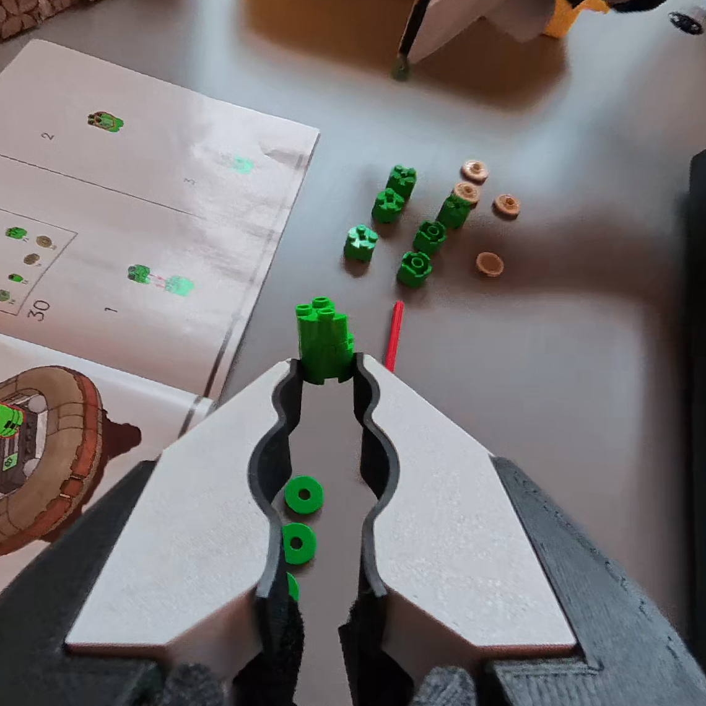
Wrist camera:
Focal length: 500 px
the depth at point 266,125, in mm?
about 315 millimetres
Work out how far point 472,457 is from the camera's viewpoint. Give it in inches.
about 3.7 inches
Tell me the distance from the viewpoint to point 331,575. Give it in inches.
about 7.3 inches
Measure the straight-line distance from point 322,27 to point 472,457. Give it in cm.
about 38.4 centimetres
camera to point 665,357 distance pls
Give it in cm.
about 28.6 centimetres
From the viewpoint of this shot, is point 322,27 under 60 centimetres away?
yes
